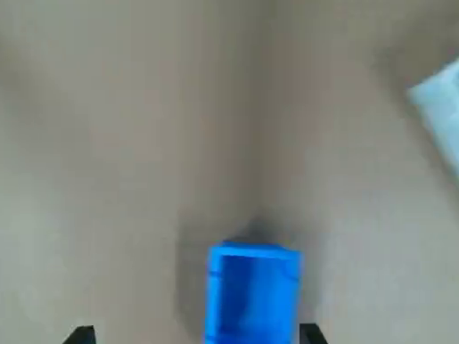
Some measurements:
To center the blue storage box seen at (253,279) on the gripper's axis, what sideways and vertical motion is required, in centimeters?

Right 5.8 centimeters, then down 10.0 centimeters.

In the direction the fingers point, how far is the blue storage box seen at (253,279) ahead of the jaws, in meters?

0.363 meters.

